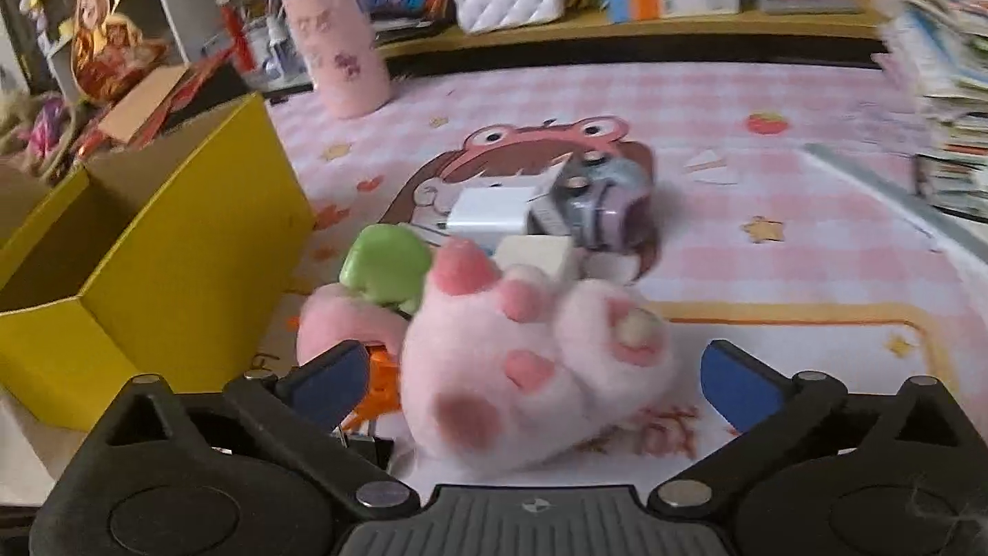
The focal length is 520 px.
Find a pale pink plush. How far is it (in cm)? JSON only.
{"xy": [515, 368], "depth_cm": 17.2}
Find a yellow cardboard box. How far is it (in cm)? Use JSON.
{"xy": [158, 260], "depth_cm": 21.6}
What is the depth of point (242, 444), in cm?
7.5
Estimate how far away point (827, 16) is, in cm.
48.5
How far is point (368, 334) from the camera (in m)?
0.228
